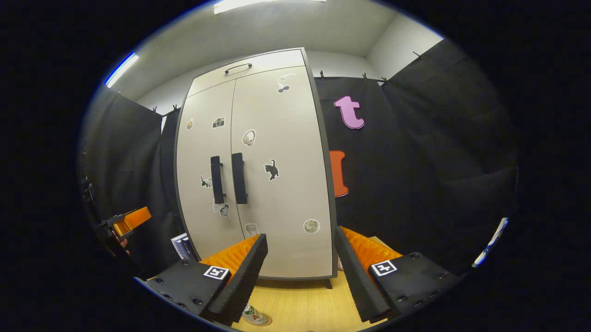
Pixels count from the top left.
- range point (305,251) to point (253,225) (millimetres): 176
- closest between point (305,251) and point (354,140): point (305,251)
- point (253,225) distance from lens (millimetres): 384
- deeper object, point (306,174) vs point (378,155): point (378,155)
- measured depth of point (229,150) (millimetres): 399
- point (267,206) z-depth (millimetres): 380
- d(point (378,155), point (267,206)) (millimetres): 832
